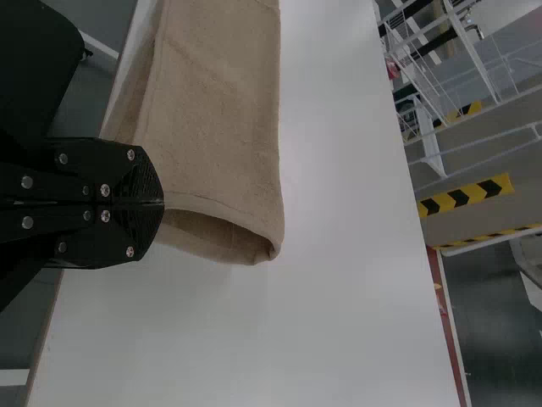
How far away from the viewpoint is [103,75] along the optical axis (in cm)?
118.7

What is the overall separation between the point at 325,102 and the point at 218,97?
10.16 inches

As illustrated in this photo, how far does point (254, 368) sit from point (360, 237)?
0.26 m

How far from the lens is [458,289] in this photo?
317.1 centimetres

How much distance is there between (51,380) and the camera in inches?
7.31

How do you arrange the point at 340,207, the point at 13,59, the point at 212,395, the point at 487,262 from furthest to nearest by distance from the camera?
the point at 487,262 > the point at 13,59 > the point at 340,207 > the point at 212,395

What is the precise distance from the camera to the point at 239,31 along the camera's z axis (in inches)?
16.45

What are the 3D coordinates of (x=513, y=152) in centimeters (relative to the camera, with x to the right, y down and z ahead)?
(146.2, -30.3, 202.4)

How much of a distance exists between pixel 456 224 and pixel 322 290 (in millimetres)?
2512

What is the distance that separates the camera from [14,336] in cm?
78.4

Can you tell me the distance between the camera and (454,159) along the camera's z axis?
2.29 metres

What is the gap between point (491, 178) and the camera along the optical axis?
2.09 metres

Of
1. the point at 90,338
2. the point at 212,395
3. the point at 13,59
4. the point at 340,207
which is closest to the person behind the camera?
the point at 90,338

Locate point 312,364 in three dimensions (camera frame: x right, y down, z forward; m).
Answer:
(0.039, 0.166, 0.339)

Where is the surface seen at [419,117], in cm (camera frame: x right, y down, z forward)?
(98.4, -57.3, 225.8)

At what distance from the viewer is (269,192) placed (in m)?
0.34

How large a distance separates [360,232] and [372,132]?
245 millimetres

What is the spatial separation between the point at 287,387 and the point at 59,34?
0.88 meters

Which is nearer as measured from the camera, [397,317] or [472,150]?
[397,317]

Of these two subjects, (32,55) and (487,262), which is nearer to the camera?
(32,55)

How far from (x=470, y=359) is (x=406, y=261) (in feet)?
9.70

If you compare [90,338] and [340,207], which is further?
[340,207]

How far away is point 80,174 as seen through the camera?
13.2cm
